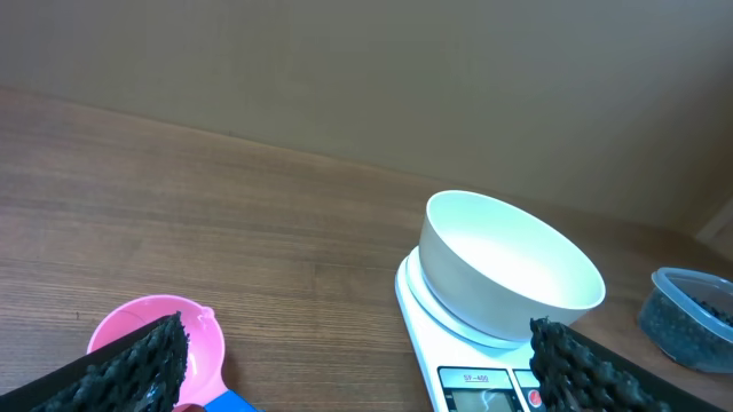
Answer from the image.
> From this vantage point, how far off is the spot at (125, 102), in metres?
The camera is 0.53 m from the spot at (125, 102).
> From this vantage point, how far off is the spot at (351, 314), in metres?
The camera is 0.34 m from the spot at (351, 314).
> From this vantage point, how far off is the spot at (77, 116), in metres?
The camera is 0.49 m from the spot at (77, 116).
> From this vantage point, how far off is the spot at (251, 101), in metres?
The camera is 0.56 m from the spot at (251, 101).
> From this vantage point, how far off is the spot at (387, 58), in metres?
The camera is 0.56 m from the spot at (387, 58).
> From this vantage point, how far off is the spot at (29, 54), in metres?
The camera is 0.48 m from the spot at (29, 54).
